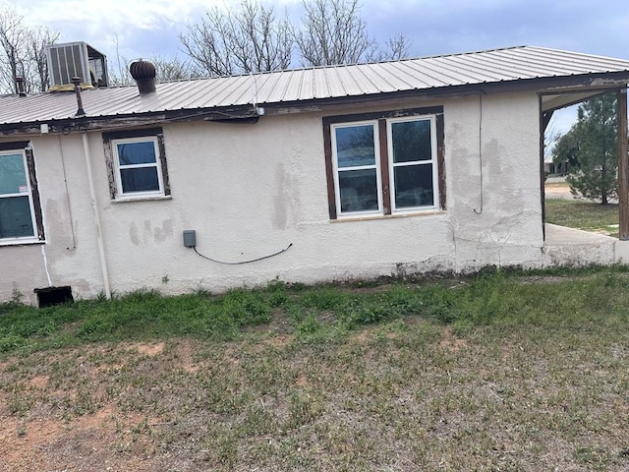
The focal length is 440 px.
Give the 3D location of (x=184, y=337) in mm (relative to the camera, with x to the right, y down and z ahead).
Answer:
(-1583, 1237, 5395)

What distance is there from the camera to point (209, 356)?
15.6 feet

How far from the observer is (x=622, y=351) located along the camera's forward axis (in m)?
4.25

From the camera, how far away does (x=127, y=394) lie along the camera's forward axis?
403cm

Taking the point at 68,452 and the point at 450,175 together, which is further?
the point at 450,175

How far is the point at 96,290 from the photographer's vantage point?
7.35 m

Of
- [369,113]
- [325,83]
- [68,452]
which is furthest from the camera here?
[325,83]

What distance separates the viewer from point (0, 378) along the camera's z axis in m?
4.60

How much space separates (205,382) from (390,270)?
12.8ft

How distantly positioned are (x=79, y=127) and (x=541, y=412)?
710cm

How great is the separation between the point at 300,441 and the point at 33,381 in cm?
305

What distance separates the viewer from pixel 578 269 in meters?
7.04

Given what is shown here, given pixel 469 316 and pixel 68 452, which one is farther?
pixel 469 316

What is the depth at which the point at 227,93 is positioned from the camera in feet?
26.6

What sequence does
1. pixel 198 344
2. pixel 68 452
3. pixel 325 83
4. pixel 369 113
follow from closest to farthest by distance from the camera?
pixel 68 452
pixel 198 344
pixel 369 113
pixel 325 83

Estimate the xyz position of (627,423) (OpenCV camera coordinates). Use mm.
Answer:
(2187, 1308, 3100)

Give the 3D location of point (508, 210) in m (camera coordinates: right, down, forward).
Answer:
(3.08, -0.40, 7.03)

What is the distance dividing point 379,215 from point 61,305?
5.35m

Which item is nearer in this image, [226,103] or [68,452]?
[68,452]

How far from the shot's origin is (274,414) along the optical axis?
3488mm

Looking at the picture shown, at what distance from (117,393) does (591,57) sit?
866 centimetres

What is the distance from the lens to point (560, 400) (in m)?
3.42

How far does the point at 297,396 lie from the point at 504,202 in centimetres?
493
